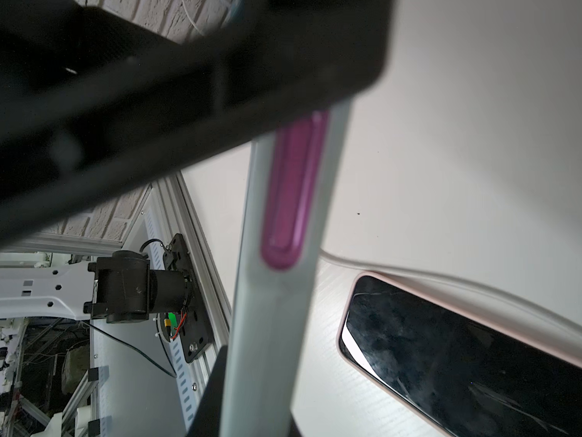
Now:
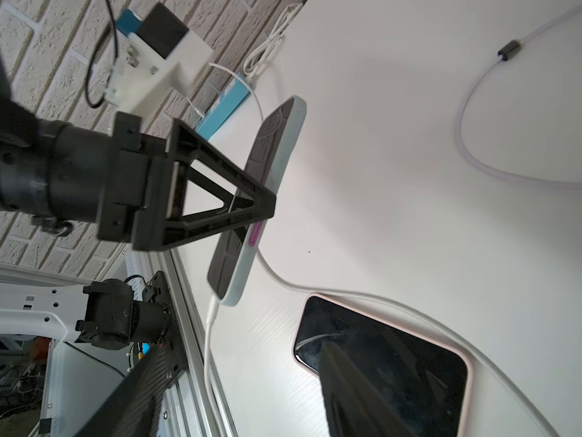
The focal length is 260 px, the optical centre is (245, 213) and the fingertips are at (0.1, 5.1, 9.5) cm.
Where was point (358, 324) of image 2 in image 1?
[435, 319]
